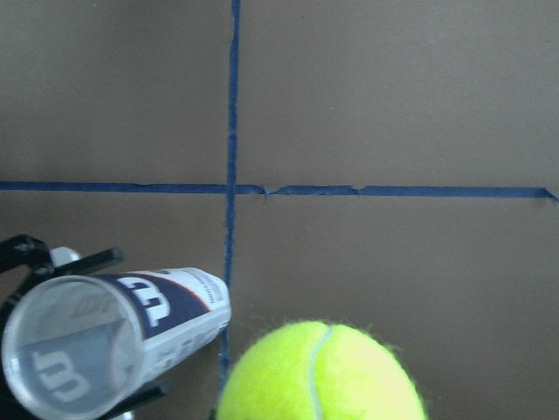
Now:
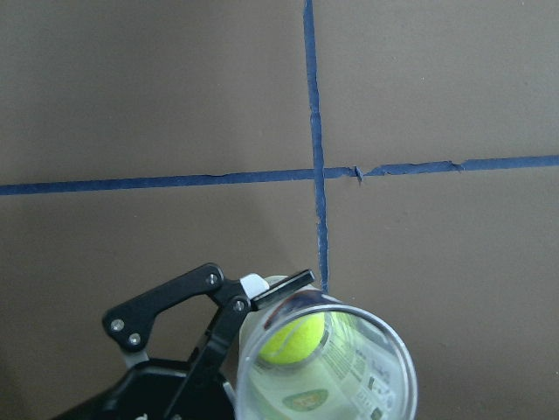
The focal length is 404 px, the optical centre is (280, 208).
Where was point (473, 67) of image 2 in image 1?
[379, 100]
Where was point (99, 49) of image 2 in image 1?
[58, 70]
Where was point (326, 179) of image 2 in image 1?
[236, 195]
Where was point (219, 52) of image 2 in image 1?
[156, 77]
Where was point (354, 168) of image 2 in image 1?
[262, 186]
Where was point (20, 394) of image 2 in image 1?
out of view
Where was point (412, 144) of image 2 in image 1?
[316, 168]
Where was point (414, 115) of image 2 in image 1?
[320, 141]
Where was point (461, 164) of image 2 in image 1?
[360, 190]
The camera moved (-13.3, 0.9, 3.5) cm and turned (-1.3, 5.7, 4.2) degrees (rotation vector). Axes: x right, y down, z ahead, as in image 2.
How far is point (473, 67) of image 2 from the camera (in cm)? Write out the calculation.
In image 1: (379, 100)
Lens distortion: small
Corrected for the turn = (379, 100) rotated by (1.3, -5.7, -4.2) degrees = (329, 87)
Shift in x = 329 - 473 = -144 px
Pixels from centre = 329 - 280 = 49 px
Depth = (focal length * move right - pixels from centre * move ahead) / shift = (404 * (-13.3) - 49 * 3.5) / (-144) = (-5373.2 - 171.5) / (-144) = -5544.7 / (-144) = 38.5 cm
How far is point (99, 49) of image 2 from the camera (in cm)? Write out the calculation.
In image 1: (58, 70)
Lens distortion: small
Corrected for the turn = (58, 70) rotated by (1.3, -5.7, -4.2) degrees = (-10, 70)
Shift in x = -10 - 99 = -109 px
Pixels from centre = -10 - 280 = -290 px
Depth = (focal length * move right - pixels from centre * move ahead) / shift = (404 * (-13.3) - (-290) * 3.5) / (-109) = (-5373.2 - (-1015)) / (-109) = -4358.2 / (-109) = 40.0 cm
